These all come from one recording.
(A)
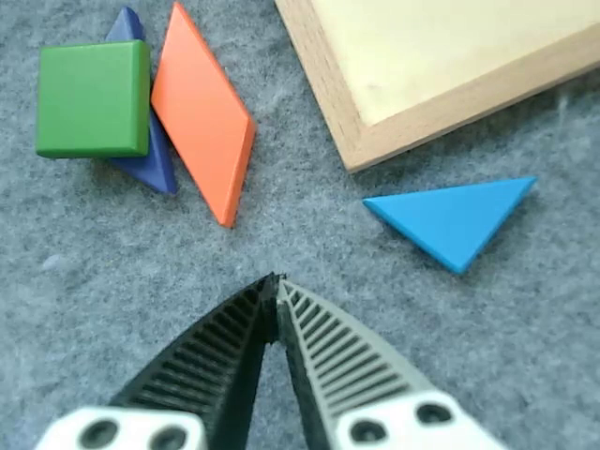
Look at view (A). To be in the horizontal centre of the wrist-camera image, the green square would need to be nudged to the right.
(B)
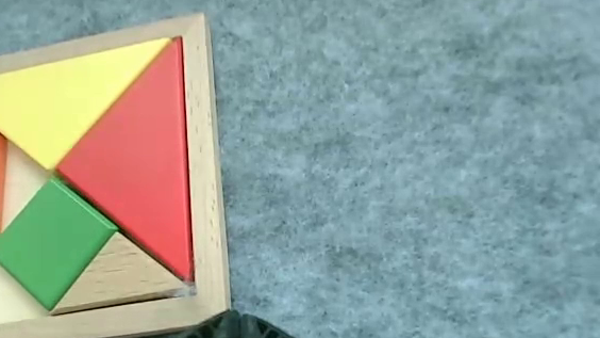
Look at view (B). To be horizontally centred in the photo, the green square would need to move right.
